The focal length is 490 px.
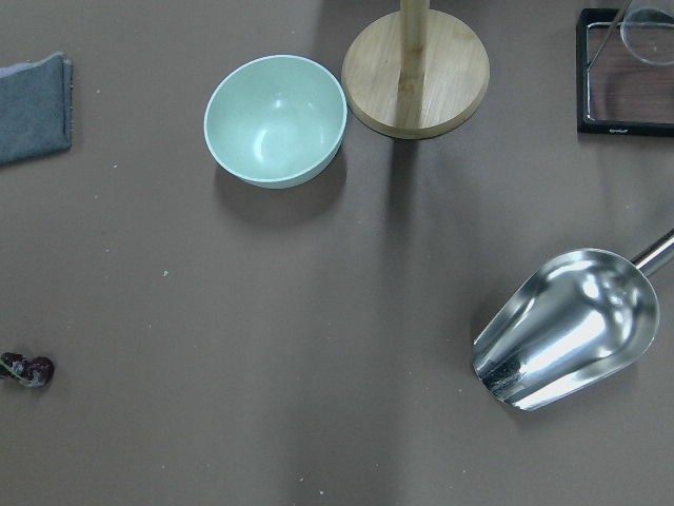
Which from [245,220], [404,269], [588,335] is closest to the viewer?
[588,335]

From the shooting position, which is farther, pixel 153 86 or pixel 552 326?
pixel 153 86

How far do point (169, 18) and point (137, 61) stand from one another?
0.066 meters

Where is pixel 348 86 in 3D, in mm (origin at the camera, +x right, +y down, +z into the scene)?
(10, -170, 504)

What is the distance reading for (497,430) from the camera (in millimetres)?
403

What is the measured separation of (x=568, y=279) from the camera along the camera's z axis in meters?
0.405

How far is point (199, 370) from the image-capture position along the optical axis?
17.59 inches

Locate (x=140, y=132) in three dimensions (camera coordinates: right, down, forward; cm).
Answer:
(-21.5, -13.0, 53.1)

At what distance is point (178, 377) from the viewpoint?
0.447 meters

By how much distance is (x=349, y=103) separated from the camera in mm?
508

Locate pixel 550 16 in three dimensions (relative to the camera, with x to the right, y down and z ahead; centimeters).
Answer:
(22.4, -24.8, 51.3)

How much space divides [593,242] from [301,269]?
10.52 inches

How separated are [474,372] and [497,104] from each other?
0.265 metres

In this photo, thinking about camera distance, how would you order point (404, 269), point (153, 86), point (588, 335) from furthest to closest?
point (153, 86), point (404, 269), point (588, 335)

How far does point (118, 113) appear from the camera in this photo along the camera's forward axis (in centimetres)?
54.2

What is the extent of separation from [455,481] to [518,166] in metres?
0.289

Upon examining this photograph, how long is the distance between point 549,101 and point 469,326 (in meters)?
0.241

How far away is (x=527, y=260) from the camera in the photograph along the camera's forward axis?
0.441 meters

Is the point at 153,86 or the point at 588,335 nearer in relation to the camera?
the point at 588,335

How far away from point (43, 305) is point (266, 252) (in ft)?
0.756

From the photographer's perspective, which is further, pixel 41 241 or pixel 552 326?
pixel 41 241

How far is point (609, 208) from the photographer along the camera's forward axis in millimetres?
446

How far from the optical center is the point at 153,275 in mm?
480
